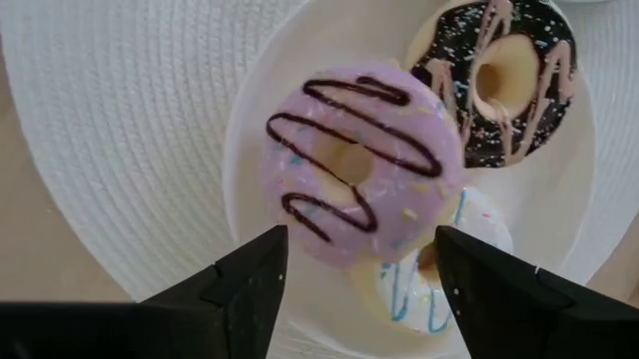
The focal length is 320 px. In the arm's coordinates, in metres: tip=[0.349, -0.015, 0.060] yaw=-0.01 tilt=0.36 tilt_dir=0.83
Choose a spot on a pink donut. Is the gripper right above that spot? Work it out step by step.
Pink donut: pixel (360, 164)
Going straight down, the gripper lands at: (345, 233)
Offset right in the picture ≈ 0.006 m
Offset up in the picture ≈ 0.025 m
Picture right, in the arm's axes = (cos(yaw), sin(yaw)) = (cos(-0.01), sin(-0.01)) = (1.000, -0.010)
Picture up, in the arm's axes = (-sin(yaw), cos(yaw)) = (0.010, 1.000)
Move = offset right × picture right + offset up × picture up = 0.006 × (1.000, -0.010) + 0.025 × (0.010, 1.000) = (0.006, 0.025) m
Goal = tip + move = (0.349, -0.015) + (0.006, 0.025) = (0.355, 0.010) m
Distance to move = √(0.006² + 0.025²) = 0.026 m
Lined up (within 0.02 m)? 0.026 ≥ 0.02, so no
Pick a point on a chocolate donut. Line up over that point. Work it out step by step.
Chocolate donut: pixel (504, 74)
Going straight down, the gripper lands at: (345, 233)
Offset right in the picture ≈ 0.081 m
Offset up in the picture ≈ 0.066 m
Picture right, in the arm's axes = (cos(yaw), sin(yaw)) = (cos(-0.01), sin(-0.01)) = (1.000, -0.010)
Picture up, in the arm's axes = (-sin(yaw), cos(yaw)) = (0.010, 1.000)
Move = offset right × picture right + offset up × picture up = 0.081 × (1.000, -0.010) + 0.066 × (0.010, 1.000) = (0.082, 0.065) m
Goal = tip + move = (0.349, -0.015) + (0.082, 0.065) = (0.431, 0.050) m
Distance to move = √(0.082² + 0.065²) = 0.105 m
Already lined up (within 0.02 m)? 0.105 ≥ 0.02, so no
